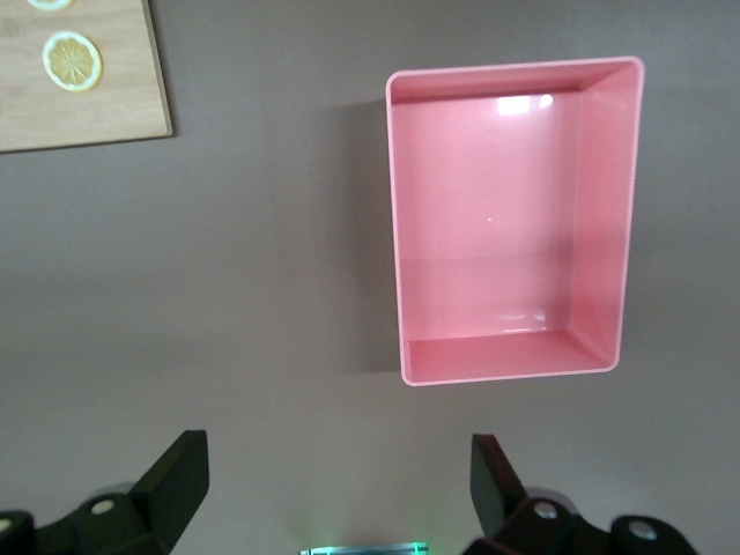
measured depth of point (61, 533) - 0.101 metres
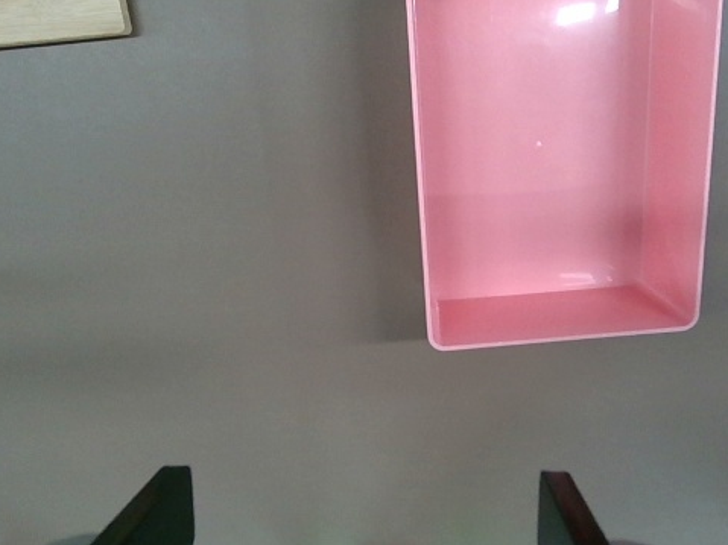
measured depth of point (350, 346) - 0.624 metres
